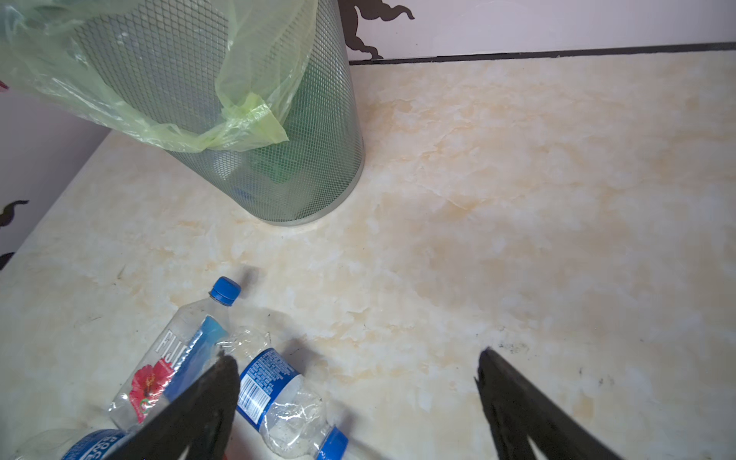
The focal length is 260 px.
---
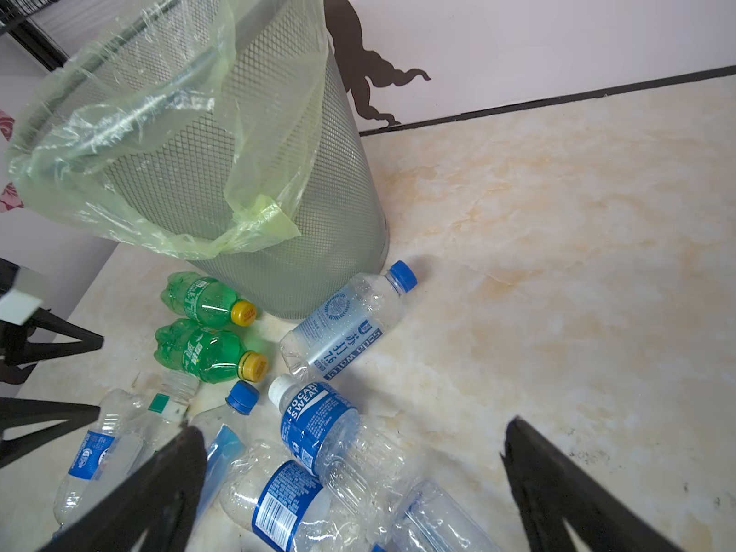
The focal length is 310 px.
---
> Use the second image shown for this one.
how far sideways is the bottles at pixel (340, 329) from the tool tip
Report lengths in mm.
left: 10 millimeters
